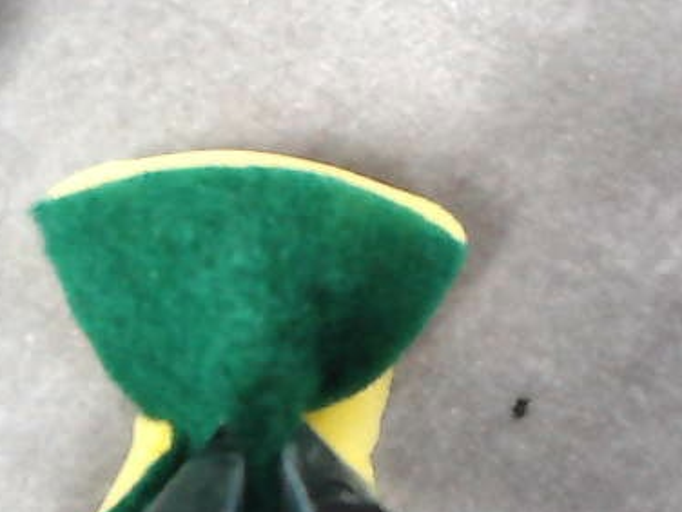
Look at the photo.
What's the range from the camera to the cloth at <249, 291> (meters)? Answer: about 0.13m
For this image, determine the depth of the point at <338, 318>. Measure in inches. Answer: about 5in
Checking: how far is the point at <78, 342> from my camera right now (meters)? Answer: about 0.15m
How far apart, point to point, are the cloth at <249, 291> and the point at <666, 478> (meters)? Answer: about 0.08m
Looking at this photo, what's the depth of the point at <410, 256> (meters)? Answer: about 0.14m
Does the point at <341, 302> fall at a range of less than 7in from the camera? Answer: yes
